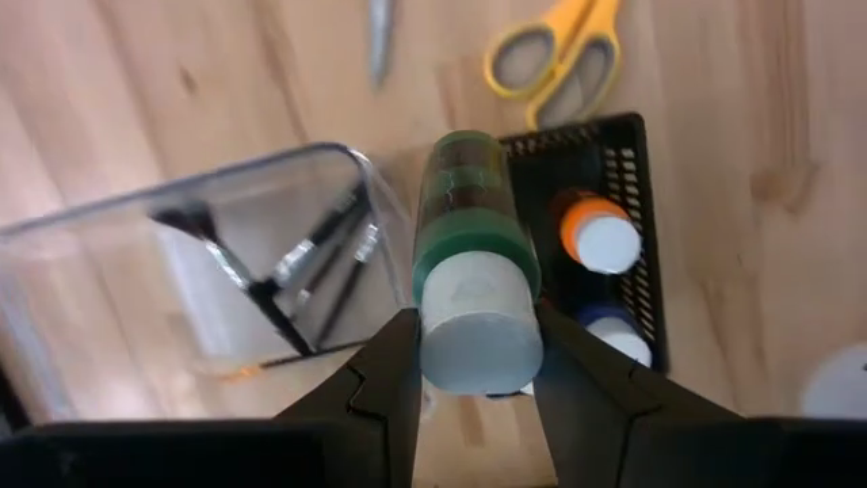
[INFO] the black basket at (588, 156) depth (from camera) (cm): 28
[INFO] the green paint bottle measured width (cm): 3
